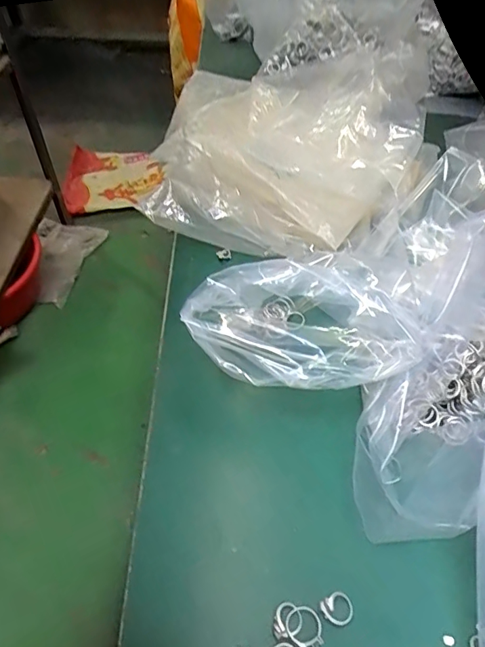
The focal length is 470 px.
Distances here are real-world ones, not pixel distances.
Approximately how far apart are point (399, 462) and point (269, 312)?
0.201m

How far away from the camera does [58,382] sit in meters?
1.184

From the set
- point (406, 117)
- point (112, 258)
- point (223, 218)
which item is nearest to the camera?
point (223, 218)

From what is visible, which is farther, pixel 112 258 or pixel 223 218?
pixel 112 258

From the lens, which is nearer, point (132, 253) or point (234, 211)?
point (234, 211)

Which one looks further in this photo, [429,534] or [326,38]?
[326,38]

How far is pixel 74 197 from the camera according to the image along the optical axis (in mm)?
1576

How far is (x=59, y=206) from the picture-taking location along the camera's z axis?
1394mm

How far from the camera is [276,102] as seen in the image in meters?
0.754

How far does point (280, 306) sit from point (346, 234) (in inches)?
5.29

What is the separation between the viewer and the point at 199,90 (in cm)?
78.8

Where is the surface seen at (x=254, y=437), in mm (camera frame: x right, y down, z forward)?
(12, 111, 461)

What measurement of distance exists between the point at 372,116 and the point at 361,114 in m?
0.017

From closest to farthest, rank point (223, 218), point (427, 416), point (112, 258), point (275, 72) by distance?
point (427, 416), point (223, 218), point (275, 72), point (112, 258)

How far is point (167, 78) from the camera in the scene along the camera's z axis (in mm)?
1541

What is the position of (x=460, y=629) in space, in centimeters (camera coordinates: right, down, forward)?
(14.9, 20.9, 32.6)

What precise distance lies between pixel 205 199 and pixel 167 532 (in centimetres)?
34.3

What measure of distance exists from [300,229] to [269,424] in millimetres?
231

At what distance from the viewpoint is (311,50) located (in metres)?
0.816

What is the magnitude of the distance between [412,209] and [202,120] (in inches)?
13.09

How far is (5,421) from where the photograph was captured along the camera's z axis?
1.163 m

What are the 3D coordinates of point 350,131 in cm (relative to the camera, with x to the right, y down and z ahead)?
(15.8, -28.1, 69.4)

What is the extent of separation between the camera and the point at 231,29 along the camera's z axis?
93.2cm
